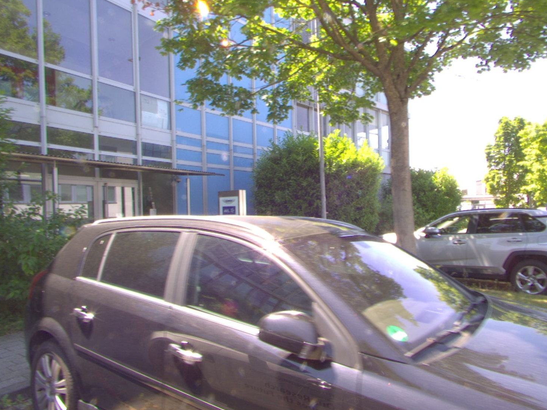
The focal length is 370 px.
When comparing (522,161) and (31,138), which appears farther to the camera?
(522,161)

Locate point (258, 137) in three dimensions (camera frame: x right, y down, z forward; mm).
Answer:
(-567, -2600, 14824)

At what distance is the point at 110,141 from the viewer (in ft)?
36.8

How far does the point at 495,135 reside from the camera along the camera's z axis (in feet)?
83.9

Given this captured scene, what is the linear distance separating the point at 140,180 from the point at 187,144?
6.99ft

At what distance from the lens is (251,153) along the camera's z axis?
14529 millimetres

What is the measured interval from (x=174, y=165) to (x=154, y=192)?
4.31 feet

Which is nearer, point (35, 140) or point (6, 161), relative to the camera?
point (6, 161)

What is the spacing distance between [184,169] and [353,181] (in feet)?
17.2

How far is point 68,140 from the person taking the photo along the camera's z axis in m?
10.9

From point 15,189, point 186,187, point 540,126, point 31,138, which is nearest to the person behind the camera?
point 15,189

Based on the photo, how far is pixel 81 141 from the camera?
11.1 m

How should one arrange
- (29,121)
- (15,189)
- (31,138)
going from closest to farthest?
(15,189)
(29,121)
(31,138)

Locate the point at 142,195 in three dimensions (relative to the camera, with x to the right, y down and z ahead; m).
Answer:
(-3.76, -0.25, 10.95)

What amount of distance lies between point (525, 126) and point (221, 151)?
2292cm

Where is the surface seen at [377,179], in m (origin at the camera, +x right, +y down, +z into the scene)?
(3.72, -0.88, 12.73)

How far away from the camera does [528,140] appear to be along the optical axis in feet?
71.9

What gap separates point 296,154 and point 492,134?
836 inches

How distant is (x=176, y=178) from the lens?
39.0 ft

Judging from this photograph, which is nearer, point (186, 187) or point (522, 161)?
point (186, 187)

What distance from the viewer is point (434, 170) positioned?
18.5 meters

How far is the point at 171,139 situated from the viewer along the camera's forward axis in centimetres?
1190

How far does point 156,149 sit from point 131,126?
5.52 ft
